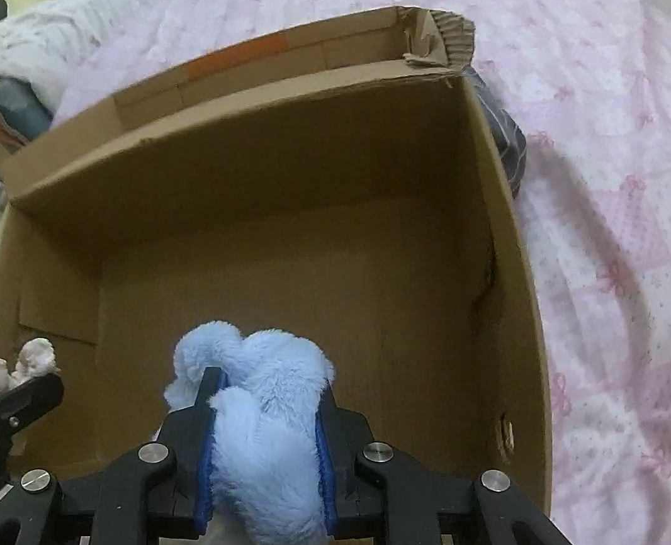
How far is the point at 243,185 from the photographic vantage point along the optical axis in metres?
0.220

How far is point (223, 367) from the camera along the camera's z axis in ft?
0.369

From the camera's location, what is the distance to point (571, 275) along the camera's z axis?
0.749ft

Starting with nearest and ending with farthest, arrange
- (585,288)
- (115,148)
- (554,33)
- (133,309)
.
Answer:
1. (115,148)
2. (585,288)
3. (133,309)
4. (554,33)

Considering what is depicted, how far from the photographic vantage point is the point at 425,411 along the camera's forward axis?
7.93 inches

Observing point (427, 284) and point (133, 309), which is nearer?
point (427, 284)

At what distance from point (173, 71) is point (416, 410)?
34.3 centimetres

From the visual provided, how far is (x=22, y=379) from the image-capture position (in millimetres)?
137

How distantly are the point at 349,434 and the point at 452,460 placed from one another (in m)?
0.133

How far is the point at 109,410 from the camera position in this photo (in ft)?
0.772

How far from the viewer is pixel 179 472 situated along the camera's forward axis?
2.70 inches

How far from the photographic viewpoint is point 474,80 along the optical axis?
297 millimetres

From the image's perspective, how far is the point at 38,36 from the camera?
396mm

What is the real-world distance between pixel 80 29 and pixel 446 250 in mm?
697

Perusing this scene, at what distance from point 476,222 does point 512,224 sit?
0.180 feet

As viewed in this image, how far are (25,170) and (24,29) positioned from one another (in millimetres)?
576

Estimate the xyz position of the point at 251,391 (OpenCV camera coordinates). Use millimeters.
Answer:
(-23, 33, 102)

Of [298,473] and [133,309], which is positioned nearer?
[298,473]

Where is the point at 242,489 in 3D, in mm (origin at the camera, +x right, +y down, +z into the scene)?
(-19, 49, 75)

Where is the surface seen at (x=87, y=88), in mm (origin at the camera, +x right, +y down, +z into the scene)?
(-356, -285, 445)

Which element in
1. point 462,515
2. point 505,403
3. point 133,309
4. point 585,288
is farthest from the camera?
point 133,309

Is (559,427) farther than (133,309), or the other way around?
(133,309)

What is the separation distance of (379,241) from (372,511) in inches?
7.43
